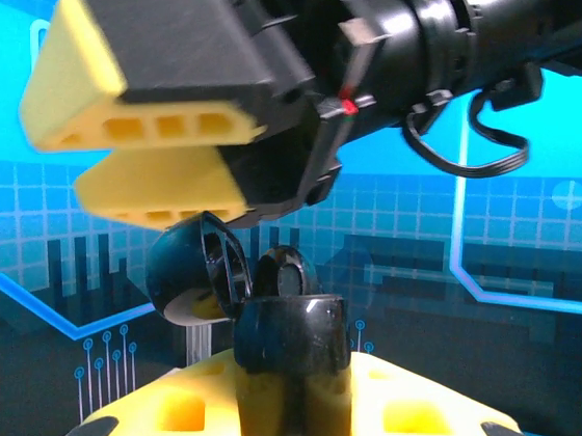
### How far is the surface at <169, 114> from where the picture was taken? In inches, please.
around 4.0 in

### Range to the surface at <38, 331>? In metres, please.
around 0.551 m

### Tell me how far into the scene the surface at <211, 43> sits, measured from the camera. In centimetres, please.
around 9.8 cm

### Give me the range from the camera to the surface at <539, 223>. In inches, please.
around 24.5 in

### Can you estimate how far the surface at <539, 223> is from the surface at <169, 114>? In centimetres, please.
around 66.8 cm

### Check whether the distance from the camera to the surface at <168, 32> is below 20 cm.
yes

